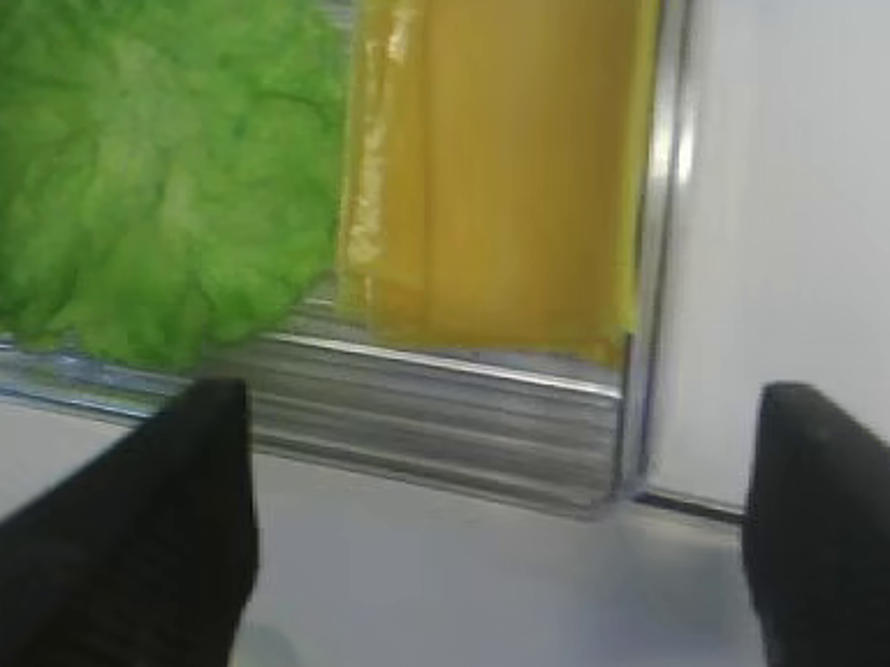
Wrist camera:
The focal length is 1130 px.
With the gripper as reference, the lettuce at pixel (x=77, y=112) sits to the left.
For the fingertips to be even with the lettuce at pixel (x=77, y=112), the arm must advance 192 mm.
